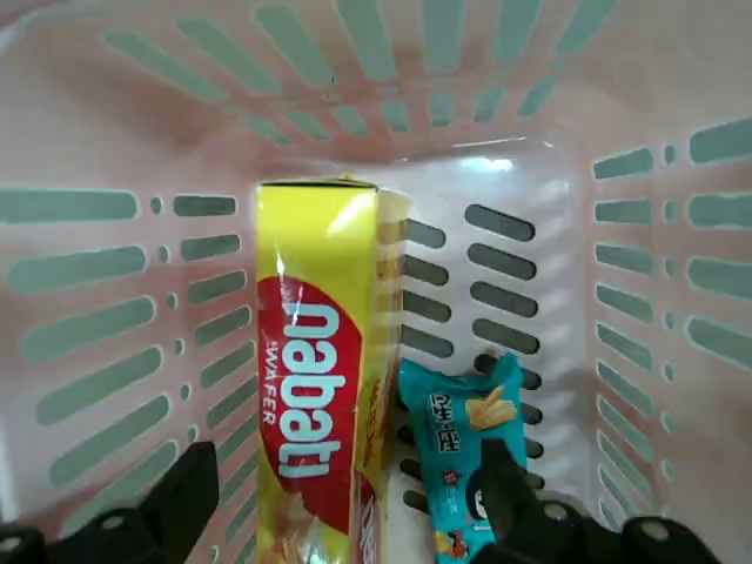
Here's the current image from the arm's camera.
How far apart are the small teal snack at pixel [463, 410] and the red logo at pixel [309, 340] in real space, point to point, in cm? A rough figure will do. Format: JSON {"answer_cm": 9}
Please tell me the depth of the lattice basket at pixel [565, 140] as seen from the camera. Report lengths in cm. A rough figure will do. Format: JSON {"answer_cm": 19}
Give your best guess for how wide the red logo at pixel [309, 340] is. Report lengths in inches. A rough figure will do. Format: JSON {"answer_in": 1}
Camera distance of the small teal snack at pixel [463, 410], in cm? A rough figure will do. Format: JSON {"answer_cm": 19}
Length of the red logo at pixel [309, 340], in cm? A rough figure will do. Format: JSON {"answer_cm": 7}
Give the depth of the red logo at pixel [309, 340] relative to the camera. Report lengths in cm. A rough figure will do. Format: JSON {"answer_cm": 13}
